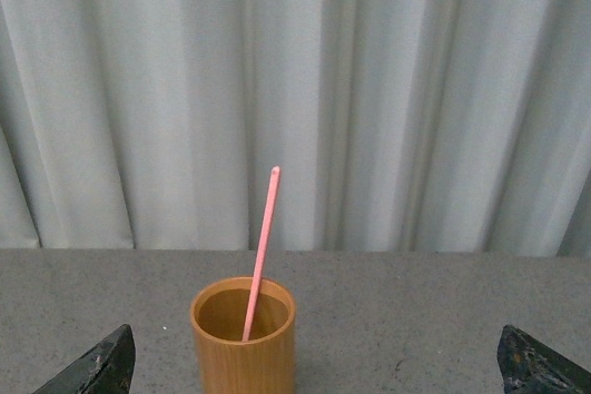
What's the straight-line gap from fingertip to the cup, in cm? about 24.5cm
